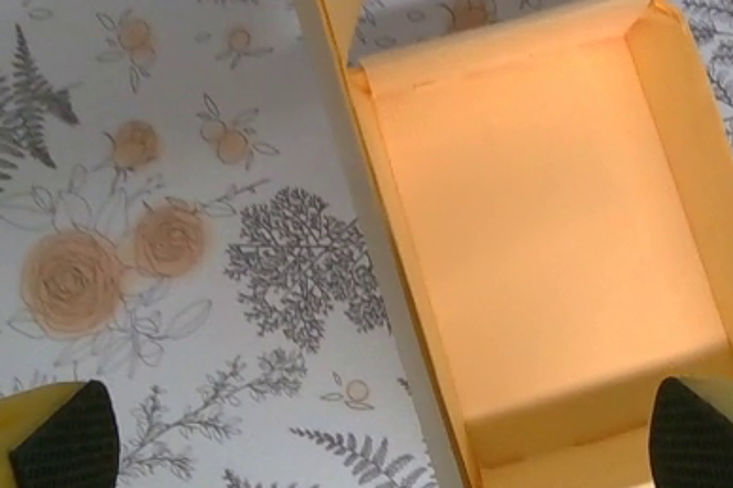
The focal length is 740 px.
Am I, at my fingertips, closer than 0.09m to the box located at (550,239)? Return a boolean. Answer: False
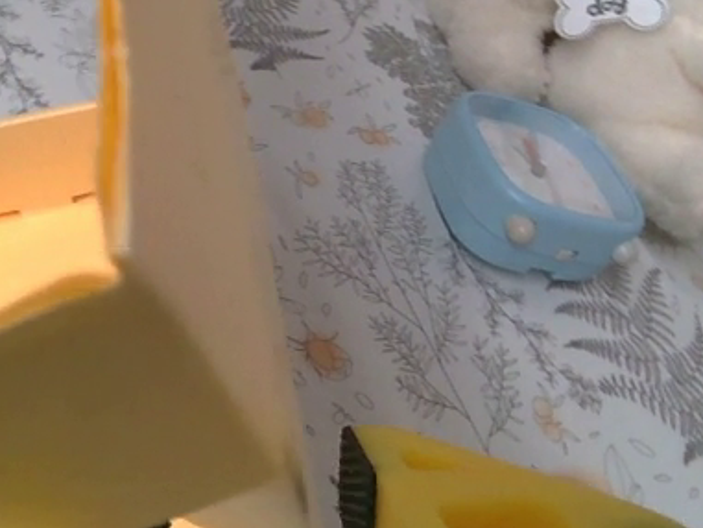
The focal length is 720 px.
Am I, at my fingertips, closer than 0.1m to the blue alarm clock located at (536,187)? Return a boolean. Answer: False
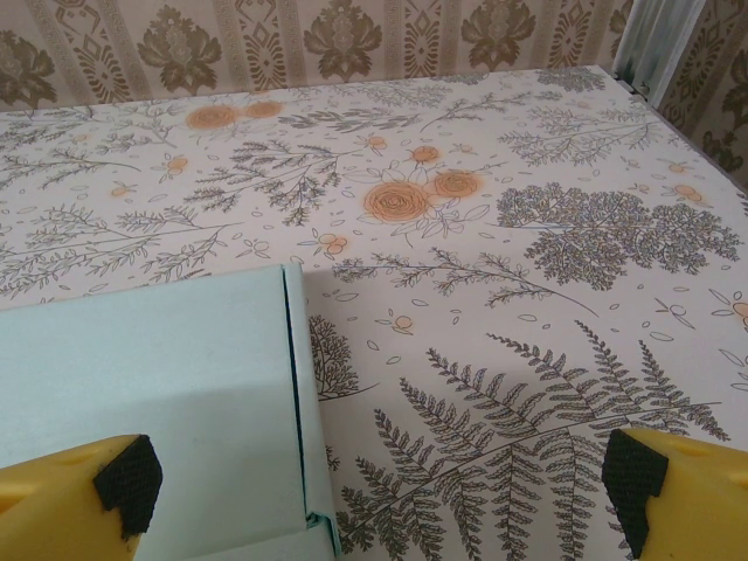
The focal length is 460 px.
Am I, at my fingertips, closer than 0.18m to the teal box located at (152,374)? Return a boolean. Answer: True
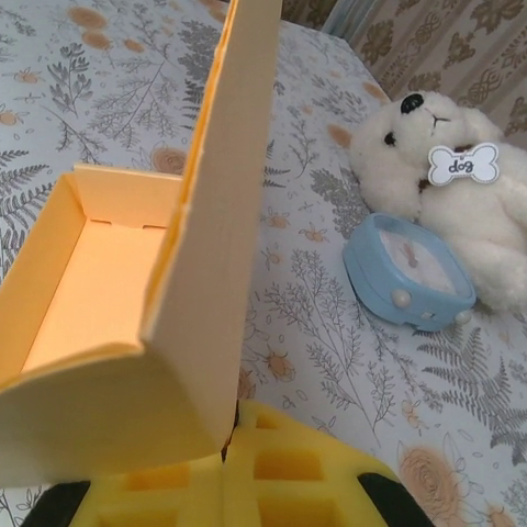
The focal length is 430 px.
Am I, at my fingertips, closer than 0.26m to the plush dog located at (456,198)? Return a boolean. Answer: False
